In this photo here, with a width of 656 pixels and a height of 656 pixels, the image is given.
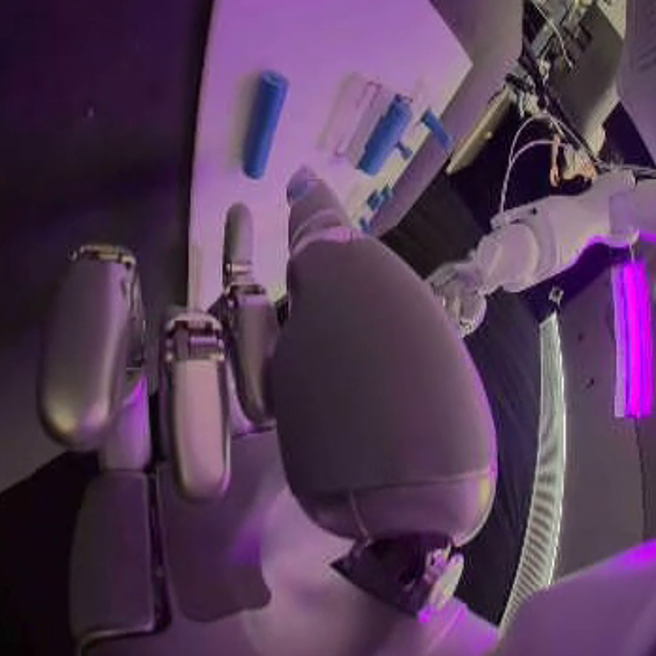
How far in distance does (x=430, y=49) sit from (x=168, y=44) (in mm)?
236

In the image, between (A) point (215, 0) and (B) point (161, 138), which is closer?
(A) point (215, 0)

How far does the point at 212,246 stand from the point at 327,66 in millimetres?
131

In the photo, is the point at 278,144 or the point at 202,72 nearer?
the point at 202,72

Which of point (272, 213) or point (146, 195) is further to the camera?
point (272, 213)

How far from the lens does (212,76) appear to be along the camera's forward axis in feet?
0.260

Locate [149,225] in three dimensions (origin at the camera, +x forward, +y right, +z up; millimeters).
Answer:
(116, -102, 45)

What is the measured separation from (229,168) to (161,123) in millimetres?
52

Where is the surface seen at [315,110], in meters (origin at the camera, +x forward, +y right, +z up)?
(0.144, -0.005, 0.116)

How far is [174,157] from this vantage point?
9.9 cm

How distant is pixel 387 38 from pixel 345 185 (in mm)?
143

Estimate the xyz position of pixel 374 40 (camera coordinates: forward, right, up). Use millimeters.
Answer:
(126, 39, 153)

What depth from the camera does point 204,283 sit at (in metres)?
0.205

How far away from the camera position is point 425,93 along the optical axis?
23.1 cm

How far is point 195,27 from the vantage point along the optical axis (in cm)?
5.9

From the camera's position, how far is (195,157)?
4.17 inches

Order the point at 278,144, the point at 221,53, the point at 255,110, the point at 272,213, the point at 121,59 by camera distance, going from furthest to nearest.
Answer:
the point at 272,213 → the point at 278,144 → the point at 255,110 → the point at 221,53 → the point at 121,59

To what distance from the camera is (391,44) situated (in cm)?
13.8

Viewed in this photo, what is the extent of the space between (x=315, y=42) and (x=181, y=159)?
9.1 cm

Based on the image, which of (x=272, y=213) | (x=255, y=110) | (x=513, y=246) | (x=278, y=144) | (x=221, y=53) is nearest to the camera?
(x=221, y=53)

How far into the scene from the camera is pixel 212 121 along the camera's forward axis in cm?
9.7

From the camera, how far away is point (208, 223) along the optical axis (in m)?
0.153

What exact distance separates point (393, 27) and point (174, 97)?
0.510ft
